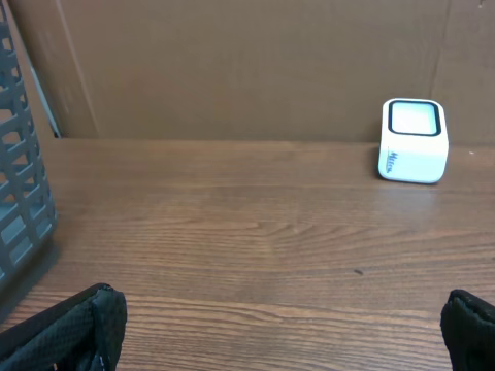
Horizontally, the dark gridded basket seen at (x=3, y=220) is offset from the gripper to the left.
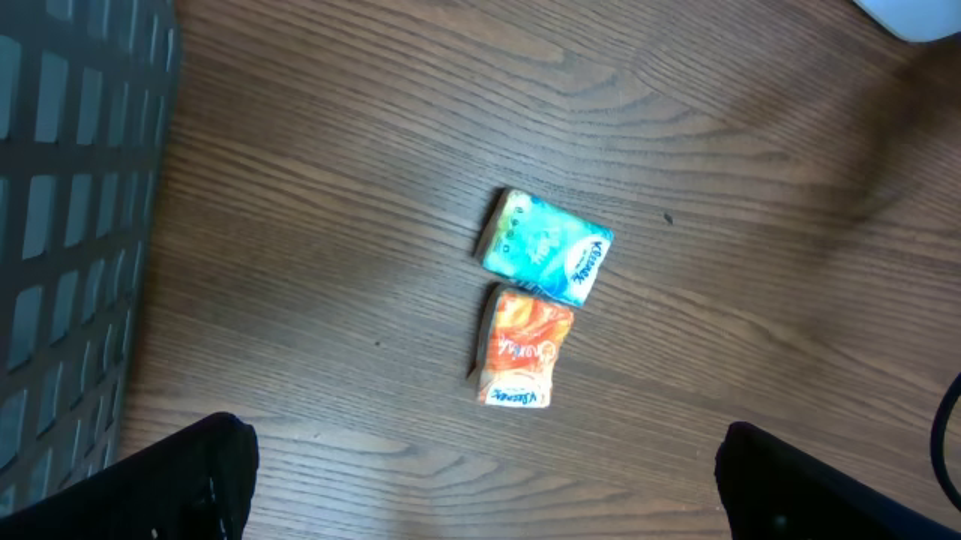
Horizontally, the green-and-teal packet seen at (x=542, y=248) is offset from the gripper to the right.
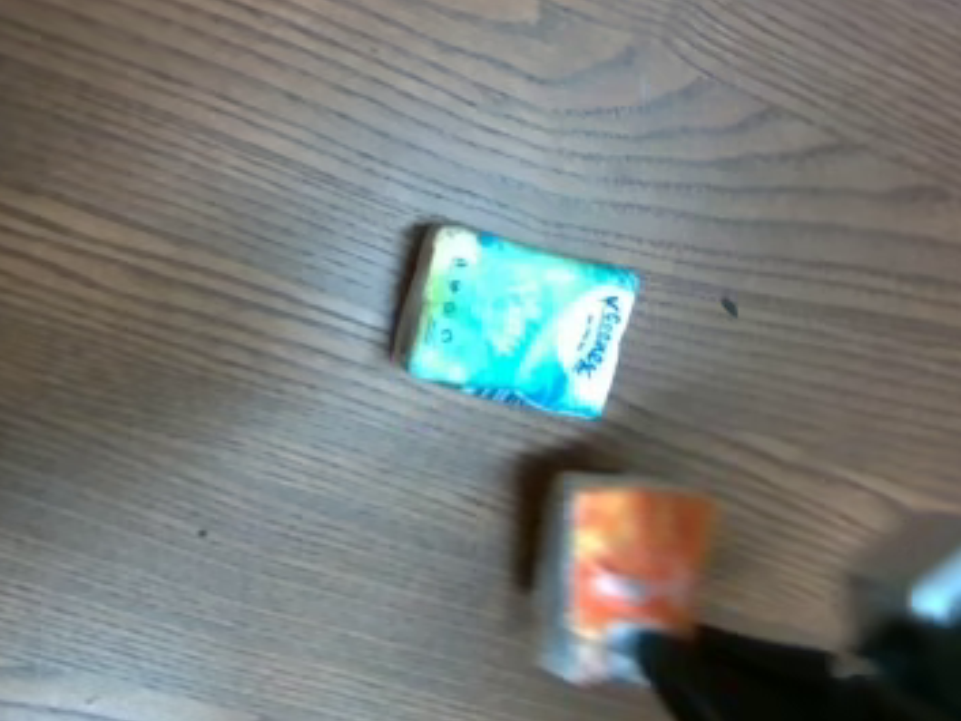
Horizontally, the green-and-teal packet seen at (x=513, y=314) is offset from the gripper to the right.
